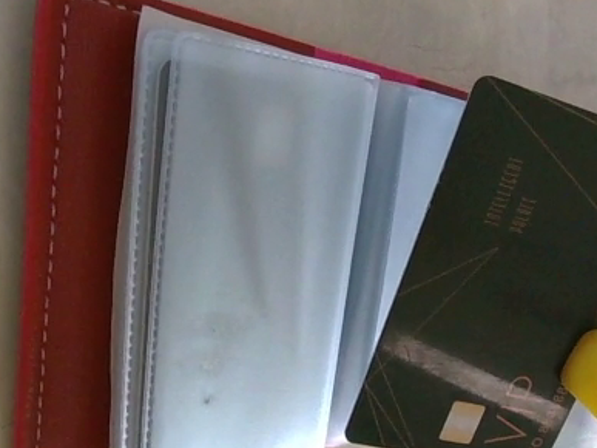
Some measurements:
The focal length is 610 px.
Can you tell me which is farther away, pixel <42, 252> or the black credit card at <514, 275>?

The black credit card at <514, 275>

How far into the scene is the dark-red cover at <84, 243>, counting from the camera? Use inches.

3.9 in

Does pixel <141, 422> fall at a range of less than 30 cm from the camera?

Yes

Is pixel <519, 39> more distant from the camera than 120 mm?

Yes

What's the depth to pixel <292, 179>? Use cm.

12.1 cm

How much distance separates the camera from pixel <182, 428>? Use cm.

11.2 cm

